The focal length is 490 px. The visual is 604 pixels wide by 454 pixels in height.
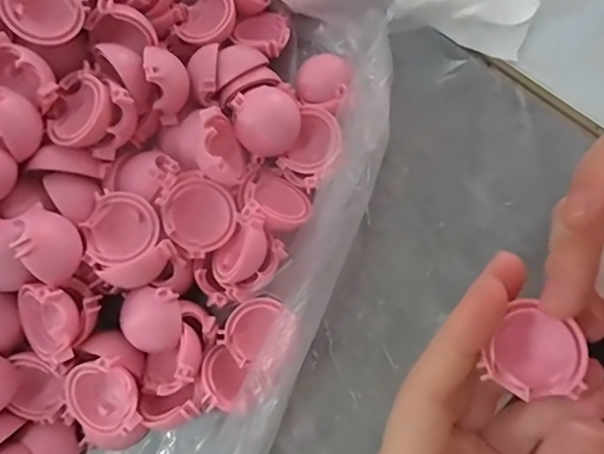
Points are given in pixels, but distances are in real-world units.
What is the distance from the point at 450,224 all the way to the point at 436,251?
0.015m

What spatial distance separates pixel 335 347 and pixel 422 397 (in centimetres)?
7.3

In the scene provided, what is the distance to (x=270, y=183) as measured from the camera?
222mm

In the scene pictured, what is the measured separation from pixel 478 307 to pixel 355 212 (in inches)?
2.67

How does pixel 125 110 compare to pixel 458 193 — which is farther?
pixel 458 193

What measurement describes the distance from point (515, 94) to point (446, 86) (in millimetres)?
35

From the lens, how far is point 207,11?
232 mm

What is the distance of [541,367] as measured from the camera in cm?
15.4

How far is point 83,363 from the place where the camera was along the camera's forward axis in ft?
0.638

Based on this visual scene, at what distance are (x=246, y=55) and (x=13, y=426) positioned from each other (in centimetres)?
18.3

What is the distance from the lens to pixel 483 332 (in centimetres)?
14.9

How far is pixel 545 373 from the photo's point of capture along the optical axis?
0.503ft

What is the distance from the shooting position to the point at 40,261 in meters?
0.180

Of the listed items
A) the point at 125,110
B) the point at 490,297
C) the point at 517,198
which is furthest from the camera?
the point at 517,198

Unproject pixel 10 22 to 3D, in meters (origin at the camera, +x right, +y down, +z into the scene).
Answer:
(-0.111, -0.078, 0.189)

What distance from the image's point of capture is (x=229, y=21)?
22.7 cm

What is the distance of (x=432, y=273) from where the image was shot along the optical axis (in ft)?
0.737

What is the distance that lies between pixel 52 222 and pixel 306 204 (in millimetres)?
101

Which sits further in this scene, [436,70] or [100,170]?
[436,70]

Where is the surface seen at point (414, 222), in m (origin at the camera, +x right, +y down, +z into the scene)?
(0.053, -0.002, 0.230)

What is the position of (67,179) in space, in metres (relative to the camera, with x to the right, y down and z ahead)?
(-0.095, -0.019, 0.203)

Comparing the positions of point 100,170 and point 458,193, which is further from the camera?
point 458,193

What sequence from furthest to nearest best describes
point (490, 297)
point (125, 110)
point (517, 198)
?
point (517, 198) > point (125, 110) > point (490, 297)
